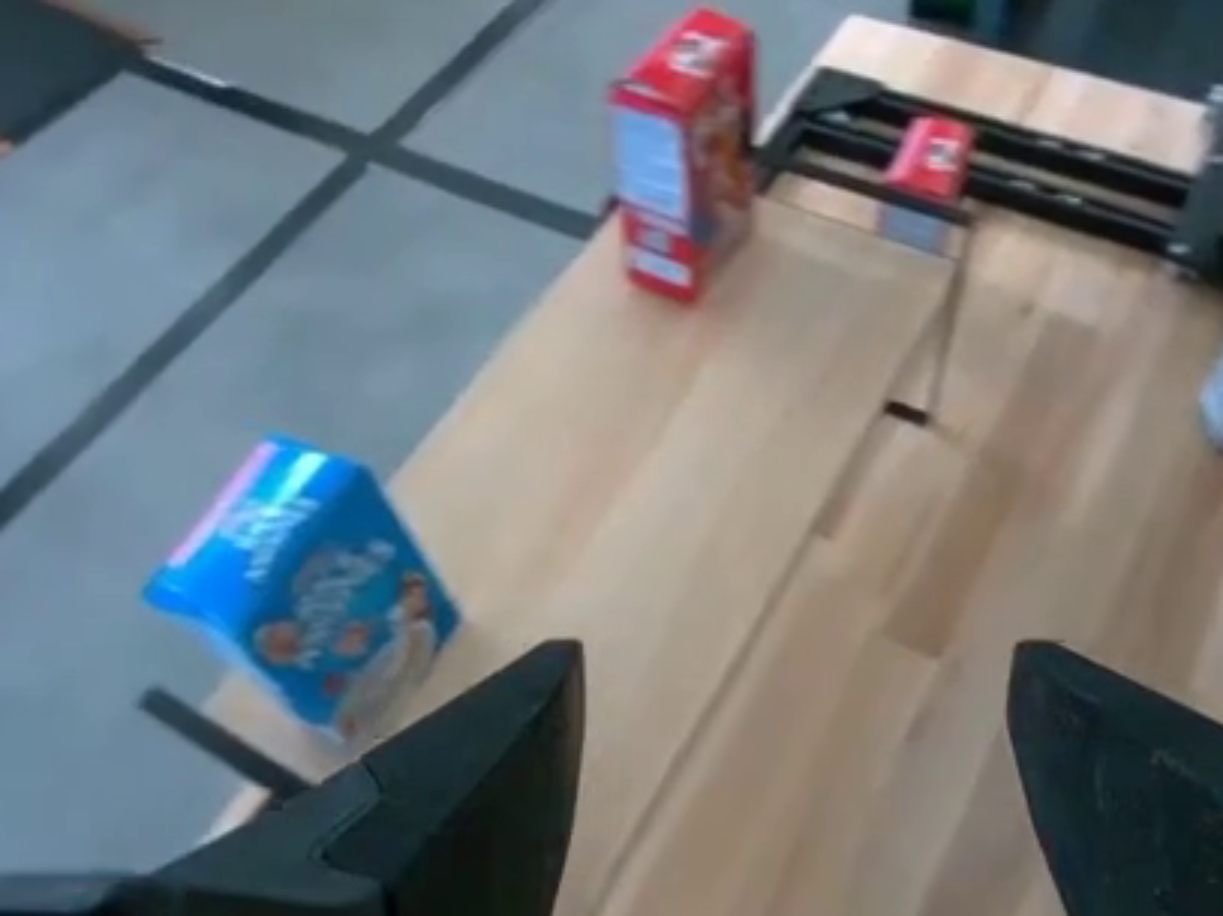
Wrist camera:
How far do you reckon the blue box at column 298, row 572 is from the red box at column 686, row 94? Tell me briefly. About 26.4 centimeters.
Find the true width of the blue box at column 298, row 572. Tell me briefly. Around 7.5 centimeters across.
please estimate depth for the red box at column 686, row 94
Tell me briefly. About 43.2 centimeters.
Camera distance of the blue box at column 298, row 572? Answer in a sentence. I'd say 33.1 centimeters.
